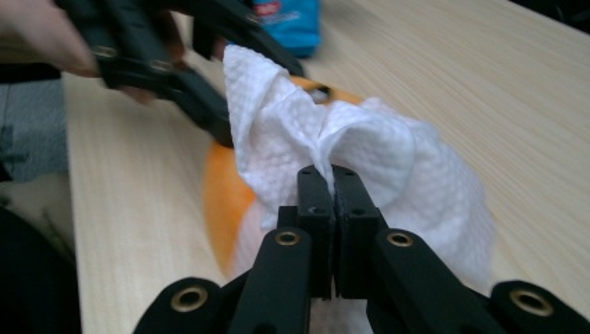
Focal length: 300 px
> Give the 3D distance separating the spot at (408, 28) and the white wipe near (348, 148). Roughly is fine. Don't use digits.
three hundred sixty-two millimetres
> distance from camera to the white wipe near (348, 148)? Roughly is fine. Don't use digits.
one hundred two millimetres
> At what distance from the camera does the spot at (338, 141) appear? Roughly is fine. Don't use digits.
one hundred one millimetres
> Estimate the distance from the camera to the spot at (36, 230). Roughly is fine. Don't use digits.
two hundred seventy-four millimetres
> how far apart the spot at (234, 18) and the spot at (107, 39)
Roughly is fine. Don't use digits.
sixty-seven millimetres
> The spot at (107, 39) or the spot at (234, 18): which one is farther away from the camera?
the spot at (234, 18)
> Is it the case that the spot at (145, 230) is closer to the camera than the spot at (408, 28)? Yes or no?
yes
